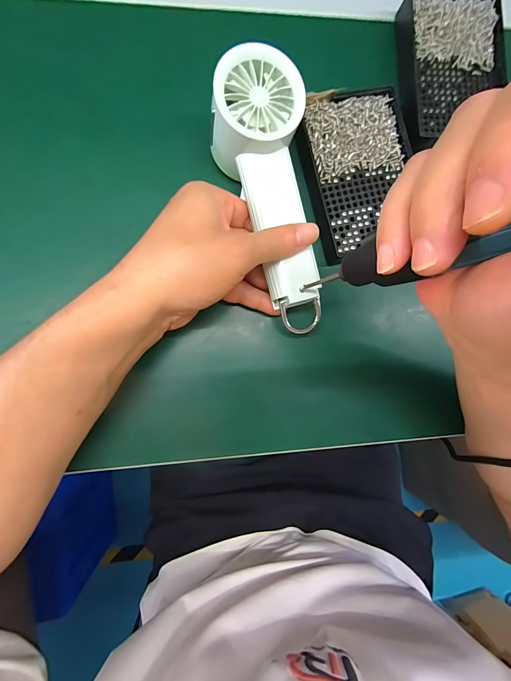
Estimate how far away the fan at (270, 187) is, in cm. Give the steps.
Opposite edges: (266, 44), (286, 329)
True size ≈ 22.0 cm
Apparent size = √((286 - 266)² + (329 - 44)²) = 286 px
Focal length ≈ 300 px
Depth = focal length × true size / apparent size = 300 × 22.0 / 286 = 23.1 cm
